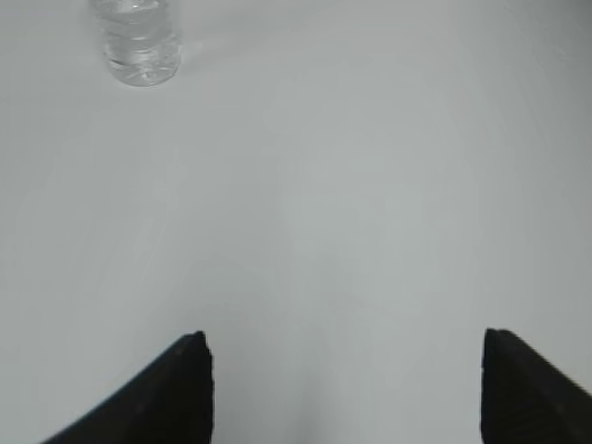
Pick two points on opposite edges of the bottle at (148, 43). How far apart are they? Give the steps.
Actual size ≈ 6.2 cm
Endpoints: (104, 43), (180, 43)
Size in pixels = 180 - 104 = 76 px
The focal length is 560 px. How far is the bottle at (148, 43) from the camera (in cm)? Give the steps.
Depth = focal length × actual size / size in pixels = 560 × 6.2 / 76 = 45.7 cm
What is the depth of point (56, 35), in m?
0.52
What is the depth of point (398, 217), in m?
0.43
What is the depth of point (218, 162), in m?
0.45
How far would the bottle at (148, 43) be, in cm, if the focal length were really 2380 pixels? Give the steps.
Depth = focal length × actual size / size in pixels = 2380 × 6.2 / 76 = 194.2 cm
